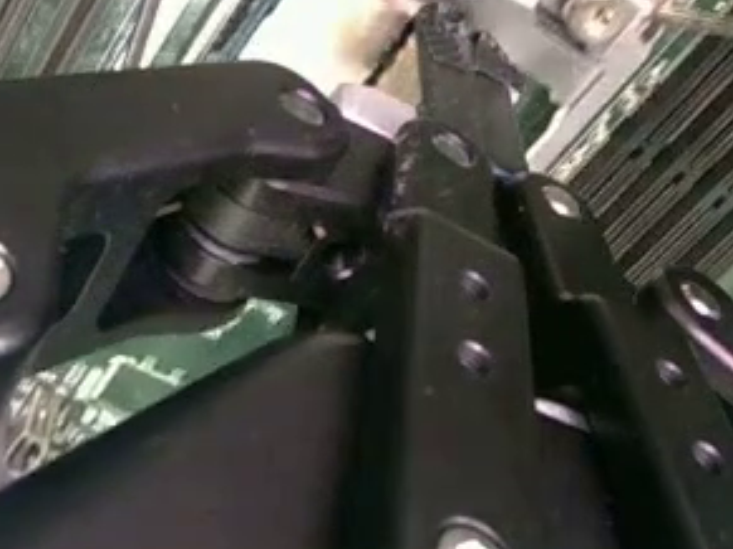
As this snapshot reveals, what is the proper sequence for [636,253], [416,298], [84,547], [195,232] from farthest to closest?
[636,253] > [195,232] > [416,298] > [84,547]

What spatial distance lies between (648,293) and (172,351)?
0.12m

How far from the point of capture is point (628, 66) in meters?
0.17

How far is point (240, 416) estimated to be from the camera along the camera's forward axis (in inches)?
2.99

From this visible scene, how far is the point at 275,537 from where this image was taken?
2.71 inches

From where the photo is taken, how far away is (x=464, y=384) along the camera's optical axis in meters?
0.08

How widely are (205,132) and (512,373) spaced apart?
39 millimetres

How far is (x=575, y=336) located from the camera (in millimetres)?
102

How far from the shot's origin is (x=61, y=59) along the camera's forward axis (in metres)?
0.17

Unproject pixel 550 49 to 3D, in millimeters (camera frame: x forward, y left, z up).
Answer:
(158, -30, 36)

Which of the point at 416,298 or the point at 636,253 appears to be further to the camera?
the point at 636,253

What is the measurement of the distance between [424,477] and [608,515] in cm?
2.4

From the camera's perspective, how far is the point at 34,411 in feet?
0.72

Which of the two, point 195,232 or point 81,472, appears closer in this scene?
point 81,472

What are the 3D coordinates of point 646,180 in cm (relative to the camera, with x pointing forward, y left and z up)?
(18.4, -5.2, 1.8)

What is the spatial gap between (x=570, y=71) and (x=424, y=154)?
0.05 meters

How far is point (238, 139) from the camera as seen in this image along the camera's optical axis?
10.1 centimetres

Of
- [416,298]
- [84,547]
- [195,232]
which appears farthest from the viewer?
[195,232]

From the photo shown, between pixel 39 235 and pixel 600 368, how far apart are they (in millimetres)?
52

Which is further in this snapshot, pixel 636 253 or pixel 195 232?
pixel 636 253

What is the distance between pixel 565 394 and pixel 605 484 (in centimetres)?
1.3

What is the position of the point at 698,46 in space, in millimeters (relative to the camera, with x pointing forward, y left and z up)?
(167, -57, 39)

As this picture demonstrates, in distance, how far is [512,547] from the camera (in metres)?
0.07
